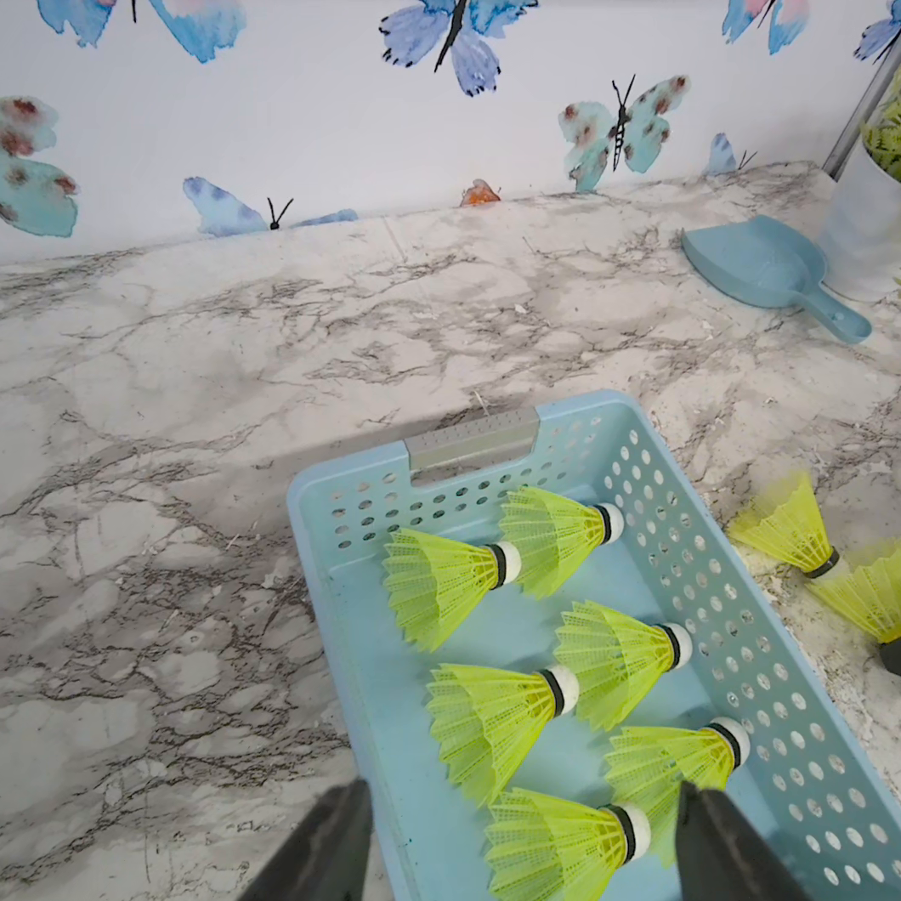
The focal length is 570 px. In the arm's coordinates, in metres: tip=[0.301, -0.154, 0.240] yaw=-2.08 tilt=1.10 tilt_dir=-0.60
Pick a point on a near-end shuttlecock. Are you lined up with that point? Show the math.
Near-end shuttlecock: pixel (491, 707)
Where the gripper would land if lowered vertically: (438, 887)
Gap right in the picture ≈ 0.018 m
Gap up in the picture ≈ 0.067 m
Picture right, in the arm's axes = (cos(yaw), sin(yaw)) = (cos(-2.08), sin(-2.08)) = (-0.487, -0.873)
Picture up, in the arm's axes = (-sin(yaw), cos(yaw)) = (0.873, -0.487)
Move = gap right × picture right + gap up × picture up = 0.018 × (-0.487, -0.873) + 0.067 × (0.873, -0.487) = (0.050, -0.048) m
New position = tip + move = (0.301, -0.154) + (0.050, -0.048) = (0.351, -0.202) m
Distance to move = √(0.050² + (-0.048)²) = 0.069 m
Lined up (within 0.02 m)? 0.069 ≥ 0.02, so no
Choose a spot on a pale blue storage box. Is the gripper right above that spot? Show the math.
Pale blue storage box: pixel (582, 445)
Where the gripper would land if lowered vertically: (438, 887)
Gap right in the picture ≈ 0.072 m
Gap up in the picture ≈ 0.219 m
Picture right, in the arm's axes = (cos(yaw), sin(yaw)) = (cos(-2.08), sin(-2.08)) = (-0.487, -0.873)
Picture up, in the arm's axes = (-sin(yaw), cos(yaw)) = (0.873, -0.487)
Move = gap right × picture right + gap up × picture up = 0.072 × (-0.487, -0.873) + 0.219 × (0.873, -0.487) = (0.156, -0.170) m
New position = tip + move = (0.301, -0.154) + (0.156, -0.170) = (0.457, -0.324) m
Distance to move = √(0.156² + (-0.170)²) = 0.231 m
Lined up (within 0.02 m)? 0.231 ≥ 0.02, so no
